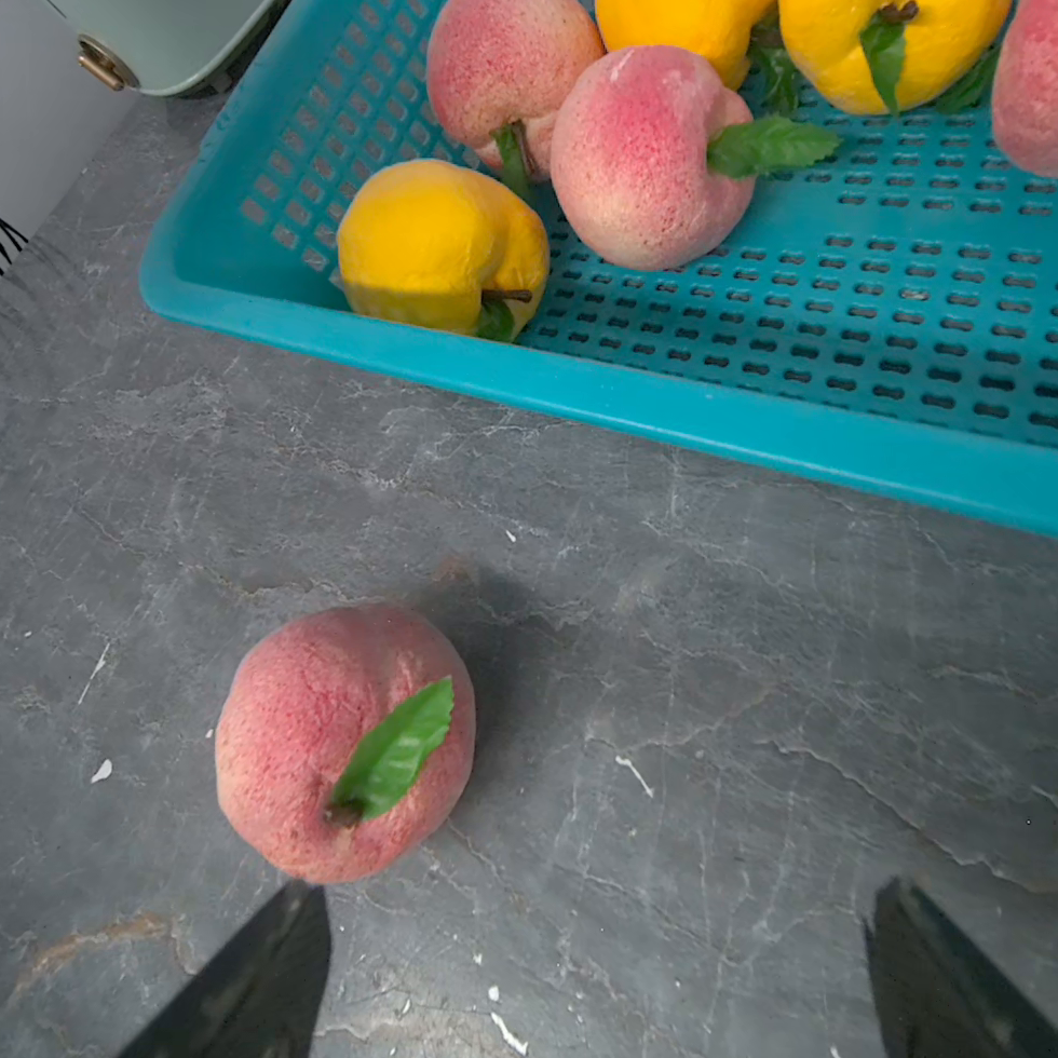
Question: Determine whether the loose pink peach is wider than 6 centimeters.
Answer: yes

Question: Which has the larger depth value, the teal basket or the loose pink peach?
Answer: the loose pink peach

